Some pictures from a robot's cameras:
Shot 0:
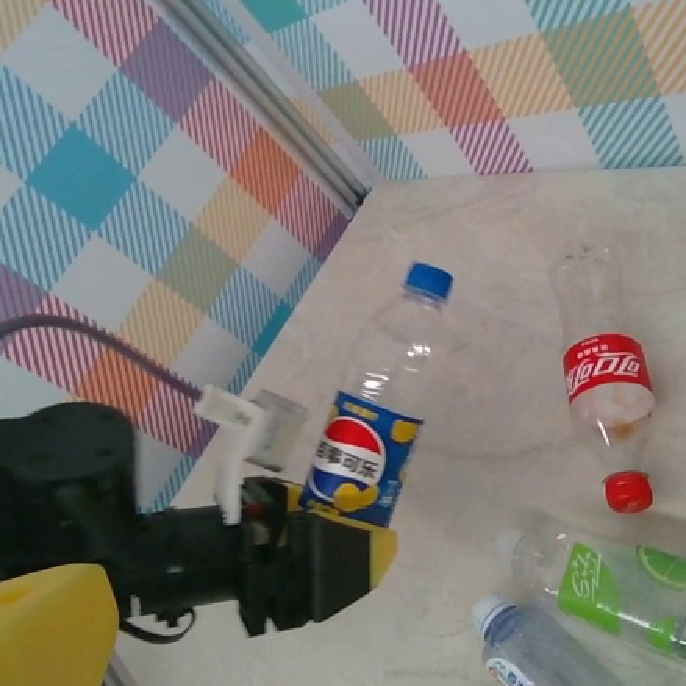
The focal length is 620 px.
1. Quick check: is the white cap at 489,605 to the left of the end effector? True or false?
false
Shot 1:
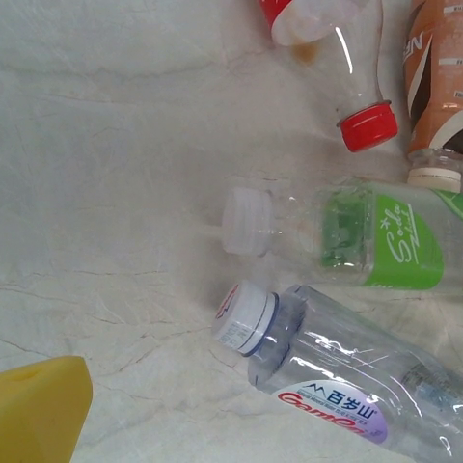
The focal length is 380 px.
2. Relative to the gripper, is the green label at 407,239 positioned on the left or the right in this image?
right
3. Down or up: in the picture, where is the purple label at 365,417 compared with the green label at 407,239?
down
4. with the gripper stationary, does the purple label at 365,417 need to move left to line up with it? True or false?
true
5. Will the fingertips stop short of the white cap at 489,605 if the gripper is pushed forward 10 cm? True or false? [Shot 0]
true
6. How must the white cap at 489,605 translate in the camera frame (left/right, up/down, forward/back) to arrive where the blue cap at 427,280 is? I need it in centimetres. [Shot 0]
left by 4.4 cm; up by 22.1 cm; back by 3.1 cm
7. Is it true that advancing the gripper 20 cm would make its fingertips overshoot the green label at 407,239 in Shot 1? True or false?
true
